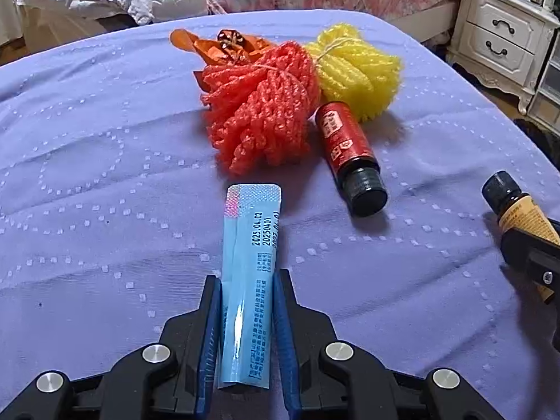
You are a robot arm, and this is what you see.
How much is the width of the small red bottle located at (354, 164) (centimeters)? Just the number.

2.2

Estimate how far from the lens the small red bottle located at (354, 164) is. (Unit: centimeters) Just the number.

16.6

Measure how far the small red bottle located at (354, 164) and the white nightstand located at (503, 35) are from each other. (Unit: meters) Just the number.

1.813

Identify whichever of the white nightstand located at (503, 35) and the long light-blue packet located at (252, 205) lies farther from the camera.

white nightstand

